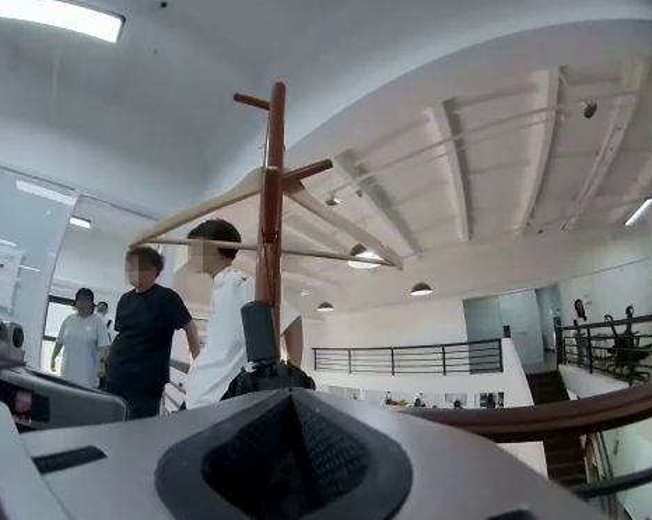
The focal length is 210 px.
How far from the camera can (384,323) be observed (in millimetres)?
6059

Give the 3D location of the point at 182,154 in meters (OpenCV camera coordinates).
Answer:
(-1.665, -1.333, 2.088)

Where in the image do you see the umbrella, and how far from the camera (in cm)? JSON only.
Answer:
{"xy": [262, 366], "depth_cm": 17.4}

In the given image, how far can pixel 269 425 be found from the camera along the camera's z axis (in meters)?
0.07

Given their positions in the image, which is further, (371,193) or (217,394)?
(371,193)

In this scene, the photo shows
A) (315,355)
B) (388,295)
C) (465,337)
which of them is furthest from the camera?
(315,355)

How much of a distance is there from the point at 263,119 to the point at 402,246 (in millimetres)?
4163

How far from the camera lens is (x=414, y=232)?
476.2cm

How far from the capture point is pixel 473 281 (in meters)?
4.79

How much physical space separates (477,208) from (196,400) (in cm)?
517.4

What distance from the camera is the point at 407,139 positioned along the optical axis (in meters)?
2.71

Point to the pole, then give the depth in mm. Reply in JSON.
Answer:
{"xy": [273, 196], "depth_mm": 225}

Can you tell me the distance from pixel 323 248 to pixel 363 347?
3.43 metres

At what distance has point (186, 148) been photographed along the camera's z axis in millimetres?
2145

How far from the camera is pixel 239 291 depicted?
2.562ft

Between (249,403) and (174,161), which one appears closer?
(249,403)

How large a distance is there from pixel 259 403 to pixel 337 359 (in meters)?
7.18

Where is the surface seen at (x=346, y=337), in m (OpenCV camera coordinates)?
(0.702, 2.502, 6.603)

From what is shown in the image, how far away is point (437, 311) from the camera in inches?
210.25
